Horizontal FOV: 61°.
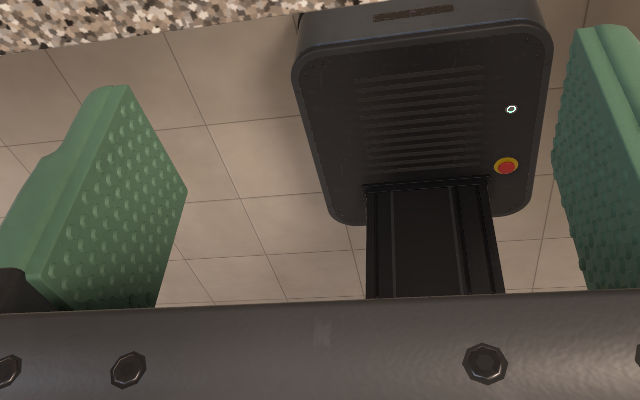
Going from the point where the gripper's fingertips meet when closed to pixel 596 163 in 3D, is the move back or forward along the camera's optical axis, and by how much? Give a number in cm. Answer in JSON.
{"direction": "back", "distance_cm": 3.0}

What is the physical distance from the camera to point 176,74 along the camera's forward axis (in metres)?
1.314

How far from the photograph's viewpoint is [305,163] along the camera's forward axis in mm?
1523

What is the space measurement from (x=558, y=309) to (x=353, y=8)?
3.329 feet

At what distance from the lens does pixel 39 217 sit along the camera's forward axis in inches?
3.91

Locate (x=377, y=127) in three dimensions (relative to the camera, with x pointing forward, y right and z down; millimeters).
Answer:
(1067, 112, -142)

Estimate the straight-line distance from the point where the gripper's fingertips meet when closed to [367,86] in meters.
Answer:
0.887

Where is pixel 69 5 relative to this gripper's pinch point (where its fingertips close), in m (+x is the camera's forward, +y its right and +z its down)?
(0.177, -0.147, -0.091)

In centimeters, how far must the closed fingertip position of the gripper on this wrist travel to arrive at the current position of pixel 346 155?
100.6

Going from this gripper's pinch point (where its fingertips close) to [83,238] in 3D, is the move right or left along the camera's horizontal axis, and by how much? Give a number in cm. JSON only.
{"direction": "left", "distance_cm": 5.1}

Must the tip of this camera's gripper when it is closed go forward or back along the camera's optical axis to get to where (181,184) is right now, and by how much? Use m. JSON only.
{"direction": "forward", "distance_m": 0.018}

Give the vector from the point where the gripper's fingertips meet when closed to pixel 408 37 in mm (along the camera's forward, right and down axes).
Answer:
(785, 142, -254)

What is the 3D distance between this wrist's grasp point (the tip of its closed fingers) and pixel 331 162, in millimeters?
1023

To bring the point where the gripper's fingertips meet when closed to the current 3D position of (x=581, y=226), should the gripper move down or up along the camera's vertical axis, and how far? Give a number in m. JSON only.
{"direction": "down", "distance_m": 0.024}

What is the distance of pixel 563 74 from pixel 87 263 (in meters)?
1.322

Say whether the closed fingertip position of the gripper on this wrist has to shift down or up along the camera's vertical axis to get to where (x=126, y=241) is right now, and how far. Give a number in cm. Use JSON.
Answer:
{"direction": "down", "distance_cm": 2.7}

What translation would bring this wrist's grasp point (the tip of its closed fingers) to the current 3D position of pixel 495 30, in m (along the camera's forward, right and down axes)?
(0.761, 0.279, -0.258)

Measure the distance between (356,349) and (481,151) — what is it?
1089 millimetres

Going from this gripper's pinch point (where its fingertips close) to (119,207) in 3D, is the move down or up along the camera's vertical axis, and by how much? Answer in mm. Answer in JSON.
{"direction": "down", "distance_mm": 20}

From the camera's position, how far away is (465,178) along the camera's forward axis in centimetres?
115.3
